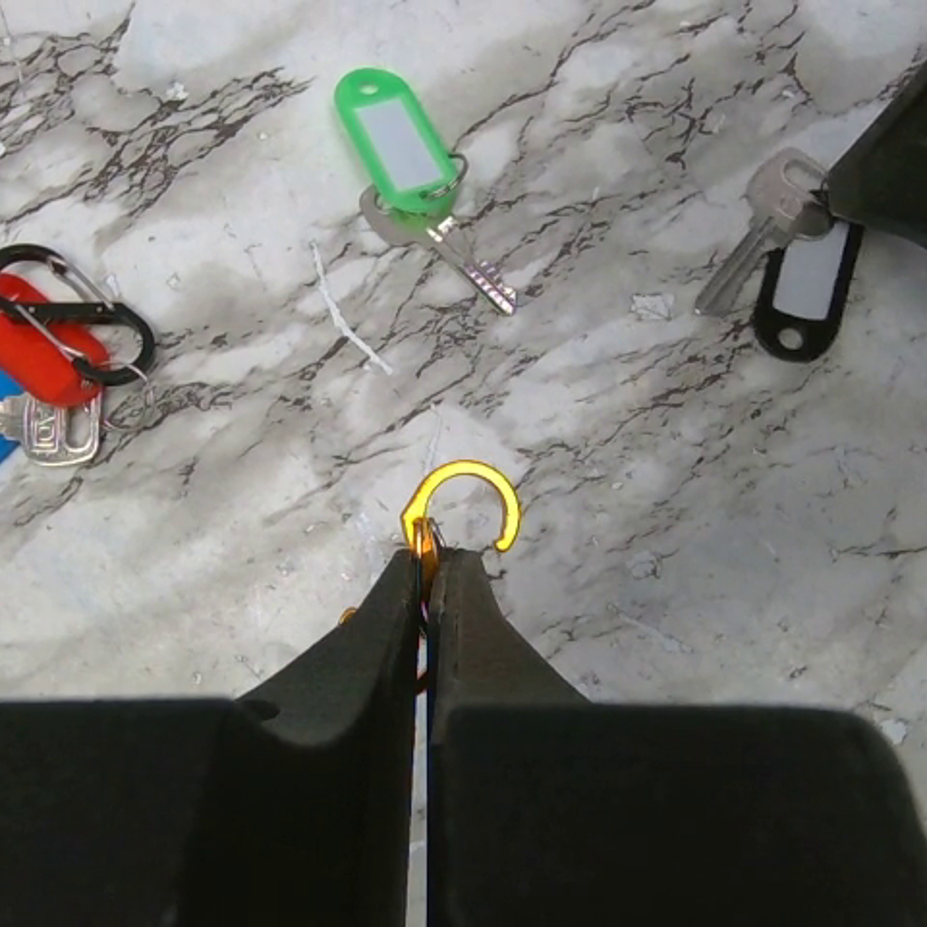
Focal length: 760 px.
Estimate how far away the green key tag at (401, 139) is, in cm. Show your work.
Real size ≈ 2.2 cm
Edges: (363, 159), (432, 124)
Size in pixels = √((432 - 363)² + (159 - 124)²) = 77 px
Distance = focal length × real size / size in pixels = 760 × 2.2 / 77 = 21.7 cm
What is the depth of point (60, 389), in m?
0.196
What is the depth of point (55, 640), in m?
0.196
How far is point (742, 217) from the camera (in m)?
0.204
